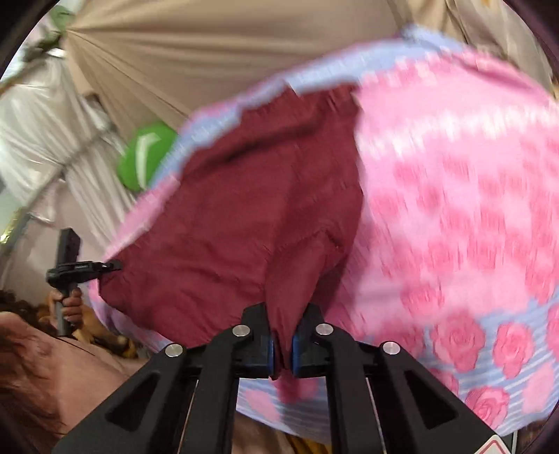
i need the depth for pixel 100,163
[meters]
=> 0.762 meters.
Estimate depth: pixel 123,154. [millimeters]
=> 854 millimeters.
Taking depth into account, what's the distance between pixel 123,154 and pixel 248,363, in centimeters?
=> 121.6 centimeters.
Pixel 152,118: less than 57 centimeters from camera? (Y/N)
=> N.
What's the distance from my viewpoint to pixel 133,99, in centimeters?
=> 72.0 centimeters.
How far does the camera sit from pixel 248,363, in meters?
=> 0.067 meters.
